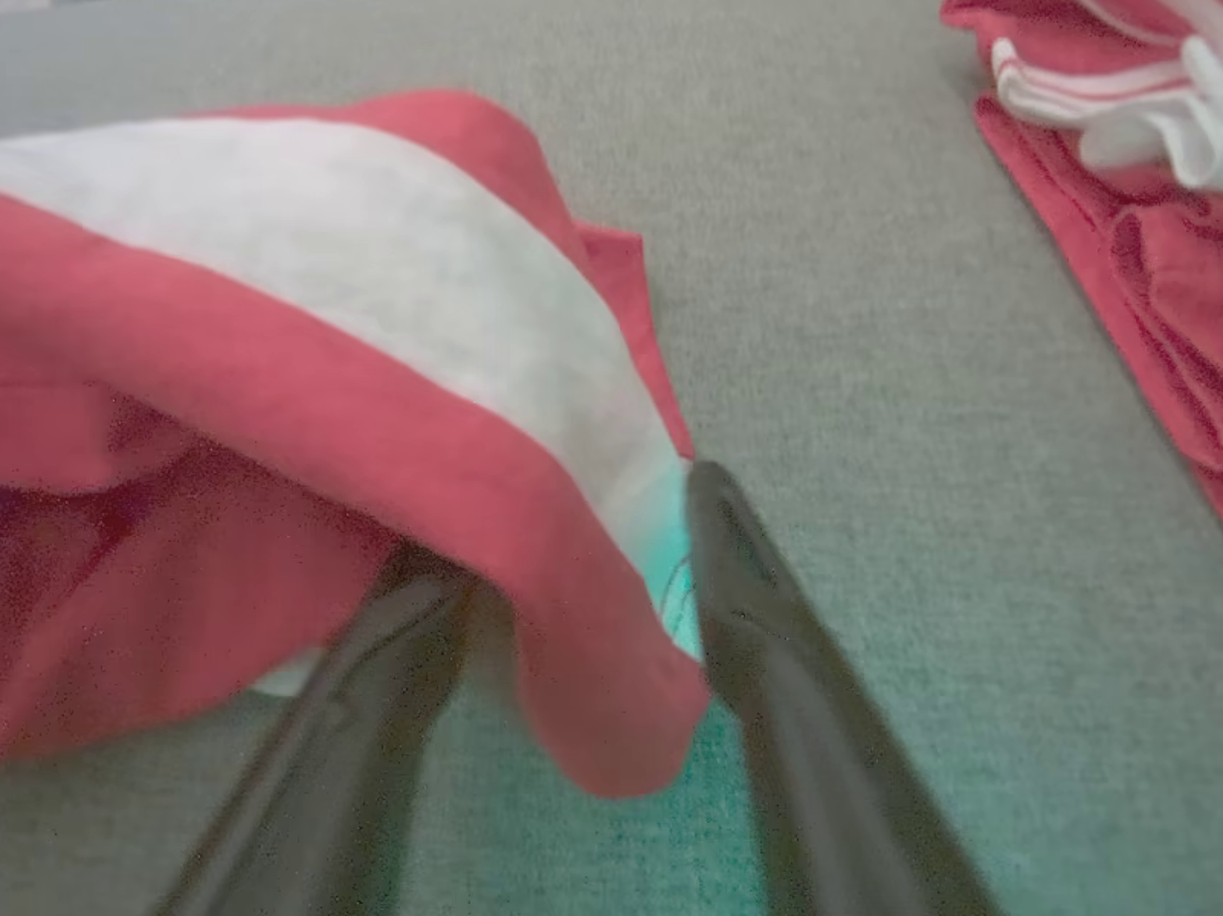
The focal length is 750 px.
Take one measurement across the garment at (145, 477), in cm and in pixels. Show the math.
True span ≈ 10.0 cm
Endpoints: (136, 123), (152, 724)
Apparent span = sqrt((152 - 136)^2 + (724 - 123)^2) = 601 px
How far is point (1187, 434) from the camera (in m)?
0.143
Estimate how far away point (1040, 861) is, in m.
0.112
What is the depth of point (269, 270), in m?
0.100
